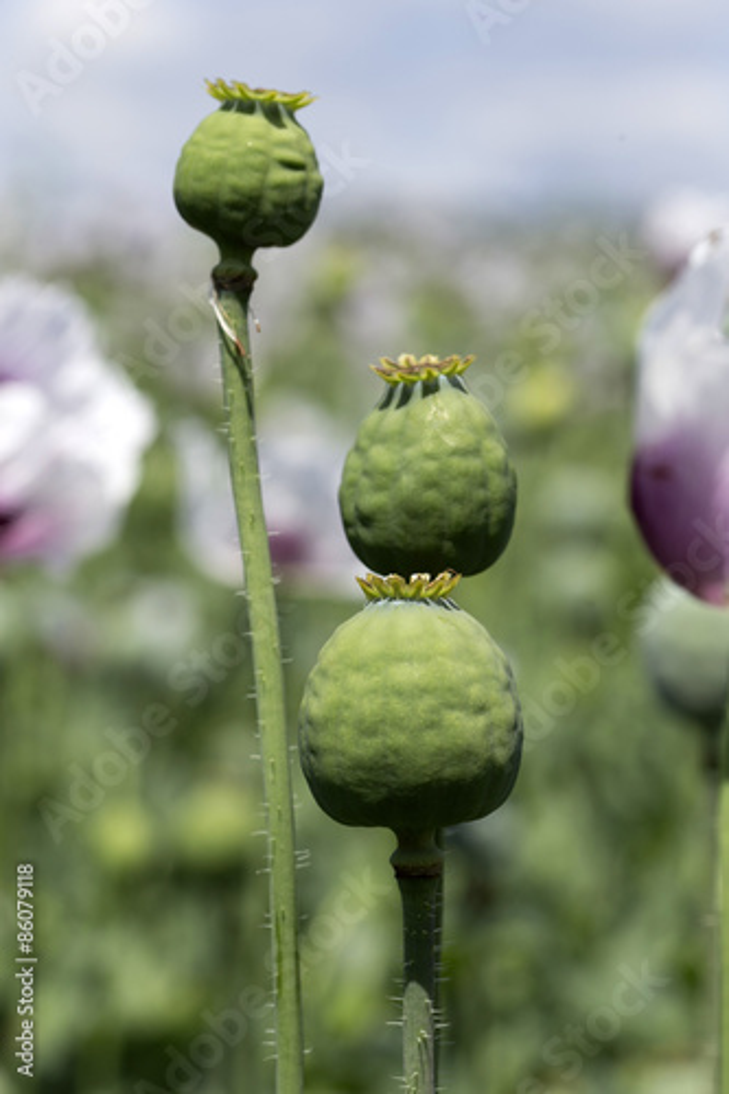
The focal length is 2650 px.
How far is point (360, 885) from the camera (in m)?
1.087
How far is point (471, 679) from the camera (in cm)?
45.3
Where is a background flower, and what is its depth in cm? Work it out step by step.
Pixel: (283, 499)
Edges: (176, 443), (360, 567)
Span in pixels = sqrt((360 - 176)**2 + (567 - 443)**2) = 222 px
Real span ~ 10.2 cm
Distance = focal length * real span / span in pixels = 2650 * 10.2 / 222 = 121.8 cm
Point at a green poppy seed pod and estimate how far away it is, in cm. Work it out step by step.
Pixel: (410, 714)
Edges: (406, 832), (417, 576)
Span in pixels = sqrt((417 - 406)**2 + (832 - 576)**2) = 256 px
Real span ~ 4.4 cm
Distance = focal length * real span / span in pixels = 2650 * 4.4 / 256 = 45.5 cm
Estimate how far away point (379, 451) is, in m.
0.476
